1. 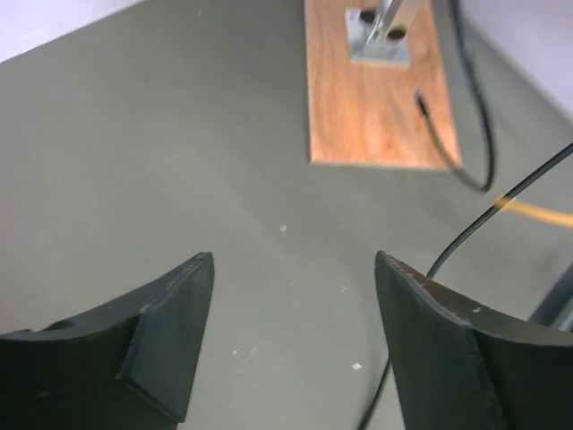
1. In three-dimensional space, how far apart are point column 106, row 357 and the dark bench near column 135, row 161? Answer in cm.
42.3 cm
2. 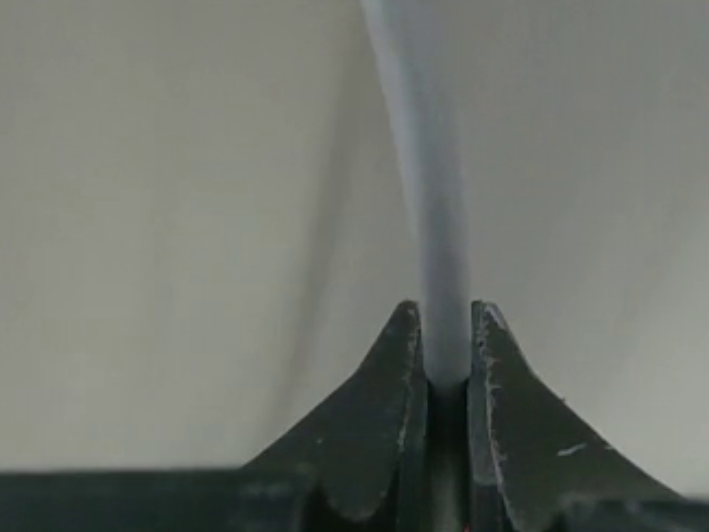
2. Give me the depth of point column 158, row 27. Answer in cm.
21.0 cm
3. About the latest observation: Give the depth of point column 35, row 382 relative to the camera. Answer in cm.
27.2 cm
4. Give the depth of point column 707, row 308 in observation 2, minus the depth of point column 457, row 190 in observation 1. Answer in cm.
-30.7 cm
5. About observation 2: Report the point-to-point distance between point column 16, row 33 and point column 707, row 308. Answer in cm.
18.7 cm
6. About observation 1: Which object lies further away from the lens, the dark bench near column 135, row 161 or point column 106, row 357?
The dark bench near column 135, row 161
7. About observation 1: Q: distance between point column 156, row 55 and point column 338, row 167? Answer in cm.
30.6 cm
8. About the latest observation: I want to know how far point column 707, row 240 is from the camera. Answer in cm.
19.7 cm
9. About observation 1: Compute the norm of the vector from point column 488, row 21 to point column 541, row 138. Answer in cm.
22.8 cm
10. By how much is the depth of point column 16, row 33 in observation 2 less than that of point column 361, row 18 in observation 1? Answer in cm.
29.4 cm
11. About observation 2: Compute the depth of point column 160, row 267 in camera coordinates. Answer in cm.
24.1 cm
